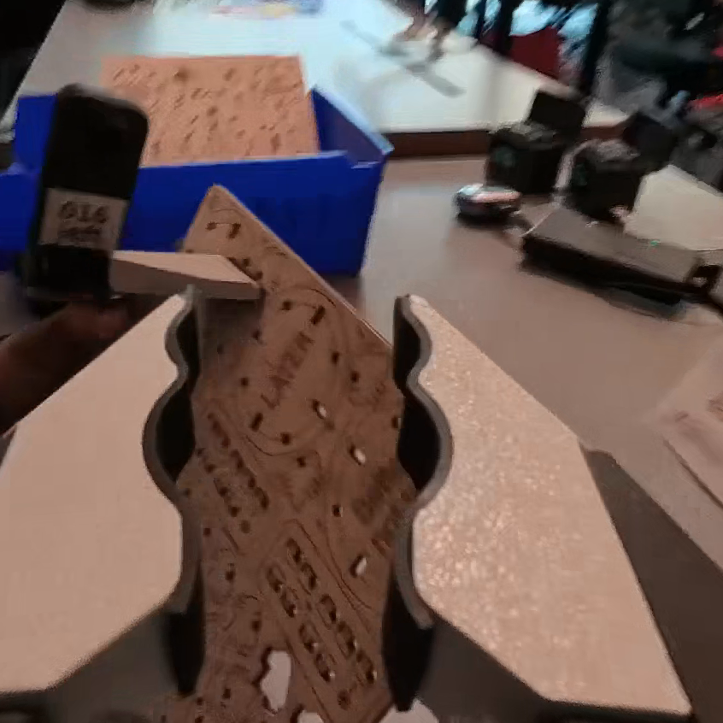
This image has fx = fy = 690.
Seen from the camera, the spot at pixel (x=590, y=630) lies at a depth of 7 cm.
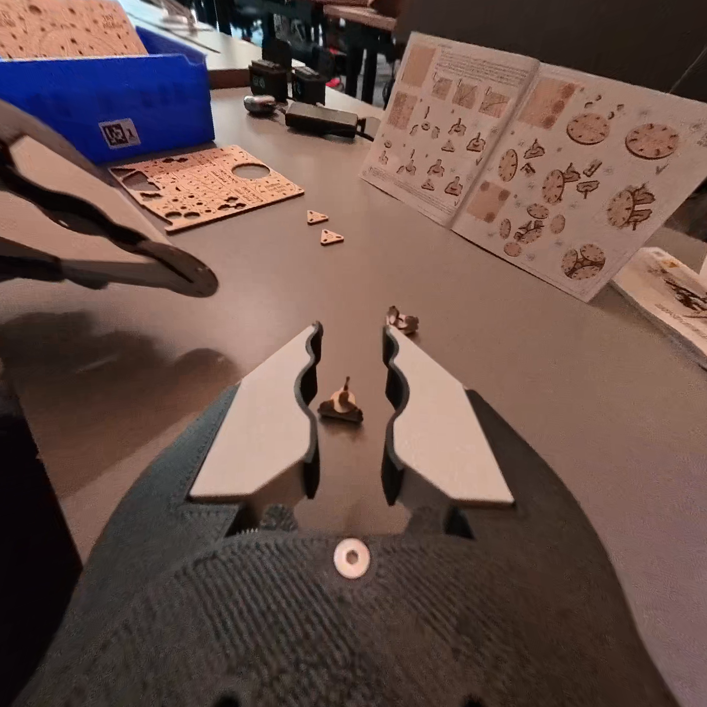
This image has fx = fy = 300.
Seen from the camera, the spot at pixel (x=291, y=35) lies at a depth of 266 cm.
